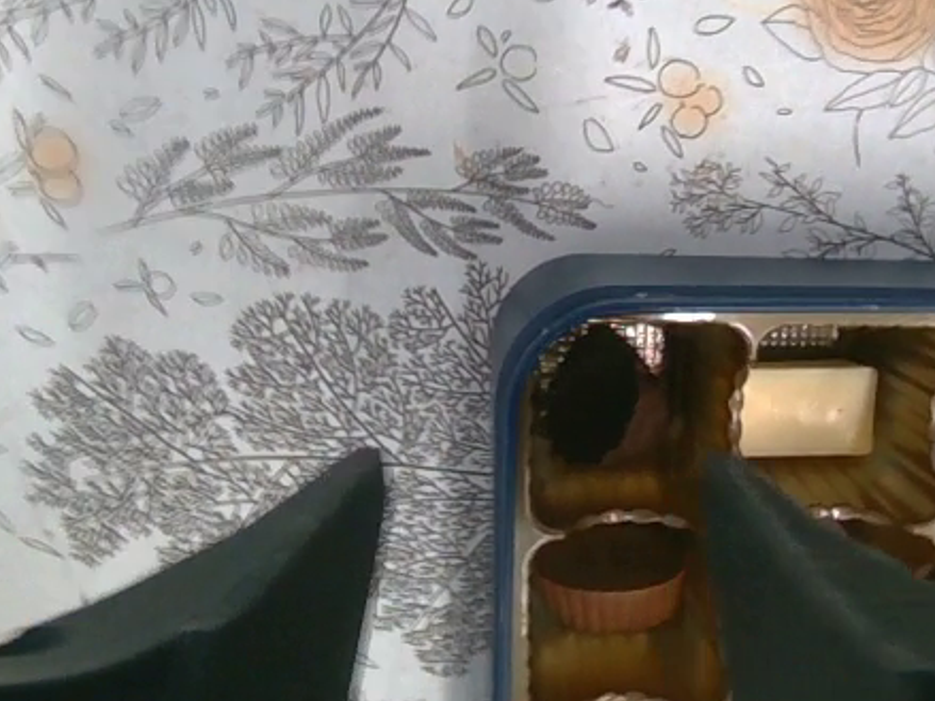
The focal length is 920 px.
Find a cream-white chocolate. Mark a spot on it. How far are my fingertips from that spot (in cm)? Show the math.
Where the fingertips would meet: pixel (544, 466), depth ≈ 14.9 cm
Cream-white chocolate: pixel (808, 399), depth ≈ 20.7 cm
Forward = object depth − fingertip depth = 20.7 − 14.9 = 5.8 cm
Right of the fingertips ≈ 5.9 cm
Down from the fingertips ≈ -0.8 cm
Straight-line distance = √(forward² + right² + down²) = √(5.8² + 5.9² + (-0.8)²) = 8.3 cm
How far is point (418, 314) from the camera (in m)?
0.218
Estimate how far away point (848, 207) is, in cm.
22.0
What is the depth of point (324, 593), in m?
0.109
